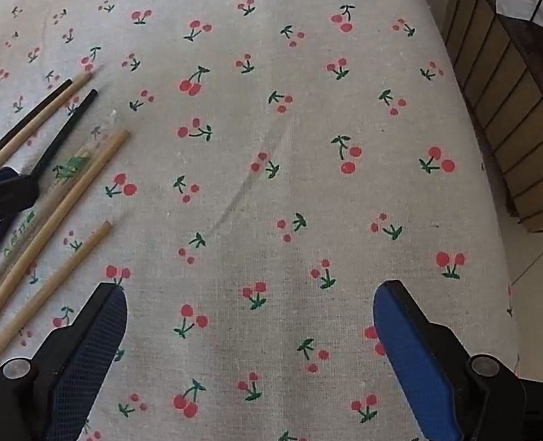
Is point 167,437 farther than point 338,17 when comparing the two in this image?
No

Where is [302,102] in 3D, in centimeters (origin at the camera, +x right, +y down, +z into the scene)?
(1.5, -5.4, 17.9)

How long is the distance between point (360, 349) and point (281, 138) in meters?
0.10

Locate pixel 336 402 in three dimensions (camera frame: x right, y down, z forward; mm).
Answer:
(27, 74, 147)

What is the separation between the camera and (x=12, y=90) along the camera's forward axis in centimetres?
21.1

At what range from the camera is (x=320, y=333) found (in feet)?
0.51

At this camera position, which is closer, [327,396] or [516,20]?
[327,396]

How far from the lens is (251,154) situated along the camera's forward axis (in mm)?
178

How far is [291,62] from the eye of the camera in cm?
18.4

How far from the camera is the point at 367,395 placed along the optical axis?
5.74 inches

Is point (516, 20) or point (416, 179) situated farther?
point (516, 20)

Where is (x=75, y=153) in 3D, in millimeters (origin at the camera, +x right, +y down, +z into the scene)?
(-105, -35, 193)

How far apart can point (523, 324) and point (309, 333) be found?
0.43 meters

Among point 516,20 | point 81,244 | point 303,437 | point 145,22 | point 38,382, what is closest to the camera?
point 38,382

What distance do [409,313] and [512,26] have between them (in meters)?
0.31

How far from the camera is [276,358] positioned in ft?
0.51

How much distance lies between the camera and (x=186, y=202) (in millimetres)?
178

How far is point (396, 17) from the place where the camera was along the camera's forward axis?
17.9 centimetres

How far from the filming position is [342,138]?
0.17 m

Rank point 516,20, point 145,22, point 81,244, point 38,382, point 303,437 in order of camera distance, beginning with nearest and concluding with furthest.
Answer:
point 38,382 < point 303,437 < point 81,244 < point 145,22 < point 516,20

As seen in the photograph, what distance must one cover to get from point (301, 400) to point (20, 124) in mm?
213

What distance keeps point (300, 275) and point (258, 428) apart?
6.7 centimetres

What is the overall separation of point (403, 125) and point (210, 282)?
0.11 metres
